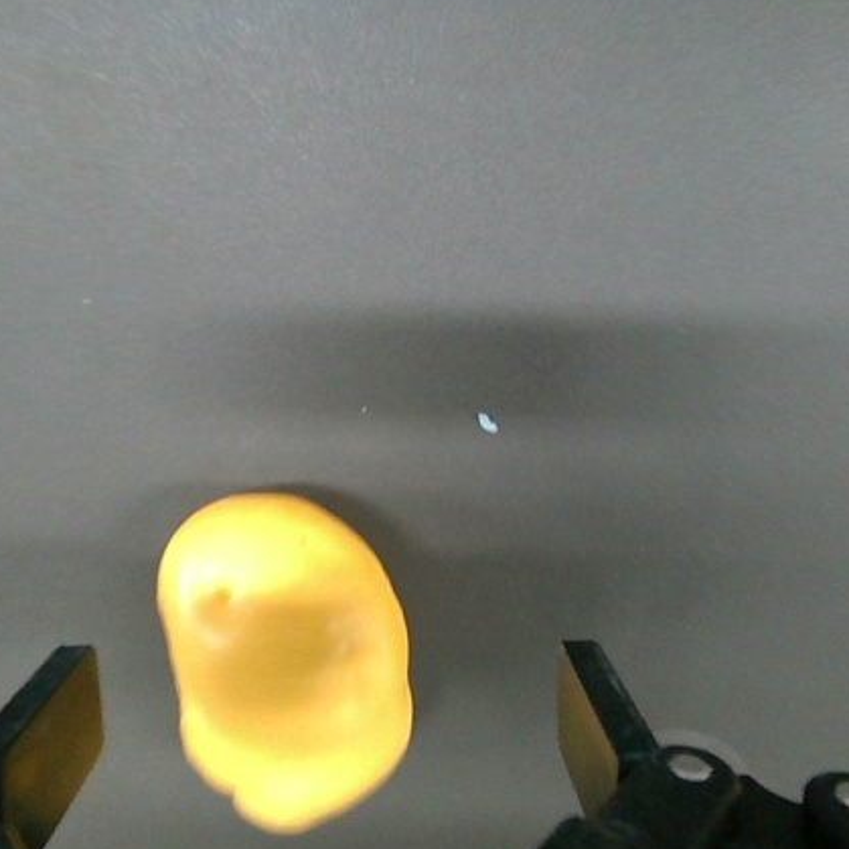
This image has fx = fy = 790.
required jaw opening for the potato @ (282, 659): 65 mm
